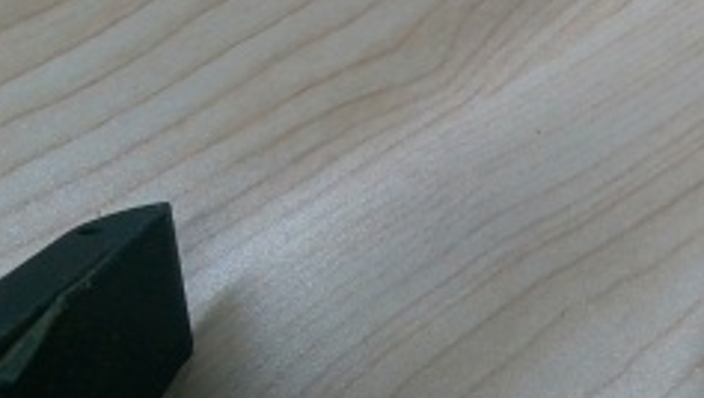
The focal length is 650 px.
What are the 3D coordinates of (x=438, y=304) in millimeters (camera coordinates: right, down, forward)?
(12, 15, 88)

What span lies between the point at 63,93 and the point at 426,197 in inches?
2.40

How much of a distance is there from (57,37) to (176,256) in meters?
0.055

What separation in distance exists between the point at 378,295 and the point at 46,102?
63 millimetres

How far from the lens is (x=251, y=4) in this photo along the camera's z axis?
115 mm

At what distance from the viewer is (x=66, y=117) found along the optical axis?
0.109 meters

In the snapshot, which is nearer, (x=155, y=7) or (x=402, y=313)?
(x=402, y=313)

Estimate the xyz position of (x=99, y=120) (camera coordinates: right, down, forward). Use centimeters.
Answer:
(-3.9, -1.2, 10.8)

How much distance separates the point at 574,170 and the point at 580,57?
0.021 meters

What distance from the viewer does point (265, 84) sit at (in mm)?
108

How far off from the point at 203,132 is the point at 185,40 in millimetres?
19

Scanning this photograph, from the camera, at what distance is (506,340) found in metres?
0.085

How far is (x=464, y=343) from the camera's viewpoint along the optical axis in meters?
0.085

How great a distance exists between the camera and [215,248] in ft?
0.315

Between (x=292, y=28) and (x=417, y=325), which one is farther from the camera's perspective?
(x=292, y=28)

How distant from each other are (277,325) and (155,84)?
1.81 inches

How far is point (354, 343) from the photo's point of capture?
8.7cm

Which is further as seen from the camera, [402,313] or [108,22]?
[108,22]

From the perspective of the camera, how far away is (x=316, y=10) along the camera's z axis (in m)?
0.113

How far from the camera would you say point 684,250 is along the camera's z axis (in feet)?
0.285

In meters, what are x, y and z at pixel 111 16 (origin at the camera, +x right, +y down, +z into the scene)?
(-0.040, -0.031, 0.117)
